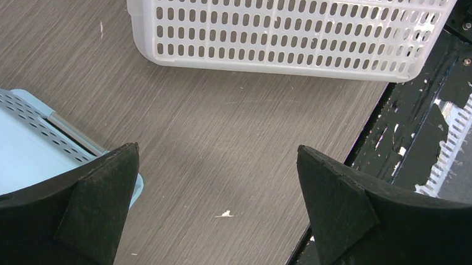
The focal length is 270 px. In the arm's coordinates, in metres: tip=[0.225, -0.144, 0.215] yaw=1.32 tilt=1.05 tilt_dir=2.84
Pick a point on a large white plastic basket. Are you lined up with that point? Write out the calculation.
Large white plastic basket: pixel (336, 22)
Going straight down, the gripper lands at: (206, 158)
Gap right in the picture ≈ 0.113 m
Gap up in the picture ≈ 0.119 m
Picture right, in the arm's axes = (cos(yaw), sin(yaw)) = (cos(1.32), sin(1.32)) = (0.248, 0.969)
Picture up, in the arm's axes = (-sin(yaw), cos(yaw)) = (-0.969, 0.248)
Move = gap right * picture right + gap up * picture up = 0.113 * (0.248, 0.969) + 0.119 * (-0.969, 0.248) = (-0.087, 0.139) m
Target = tip + move = (0.225, -0.144) + (-0.087, 0.139) = (0.138, -0.005) m
Distance to move = sqrt((-0.087)^2 + 0.139^2) = 0.164 m
Lined up (within 0.02 m)? 0.164 >= 0.02, so no
